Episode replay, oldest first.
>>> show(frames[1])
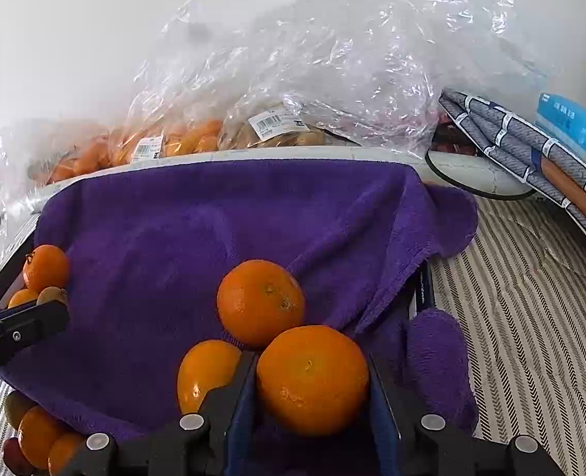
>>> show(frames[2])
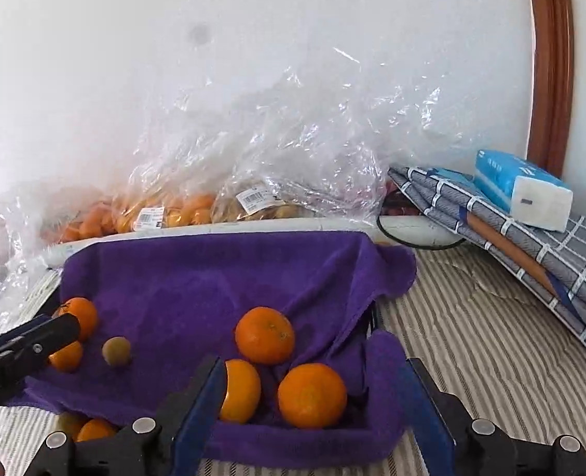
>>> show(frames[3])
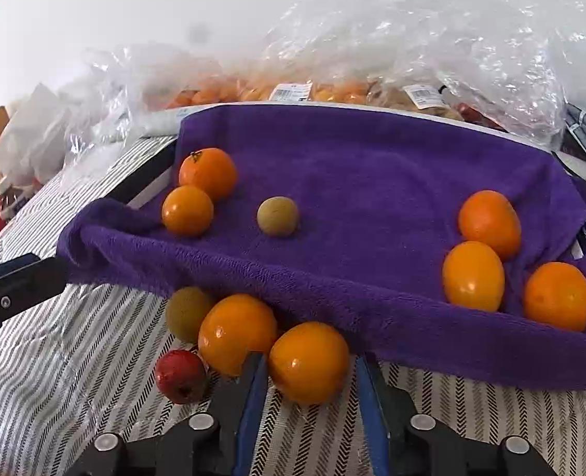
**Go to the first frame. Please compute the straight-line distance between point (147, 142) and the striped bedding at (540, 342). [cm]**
42.1 cm

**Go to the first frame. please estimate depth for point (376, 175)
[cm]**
21.5 cm

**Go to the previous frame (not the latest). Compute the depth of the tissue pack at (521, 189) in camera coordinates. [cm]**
28.5 cm

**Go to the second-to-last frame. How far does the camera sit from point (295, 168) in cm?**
38.3 cm

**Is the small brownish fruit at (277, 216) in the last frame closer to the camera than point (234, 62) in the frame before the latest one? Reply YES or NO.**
YES

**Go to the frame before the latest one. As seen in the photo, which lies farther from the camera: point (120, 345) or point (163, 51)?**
point (163, 51)

